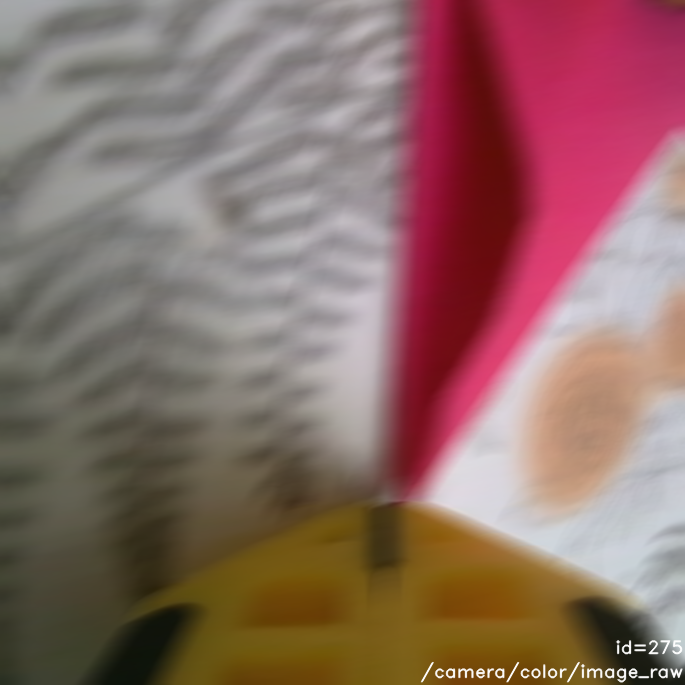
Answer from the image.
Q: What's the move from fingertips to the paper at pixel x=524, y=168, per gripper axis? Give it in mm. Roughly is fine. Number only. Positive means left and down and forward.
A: (-23, -49, +31)
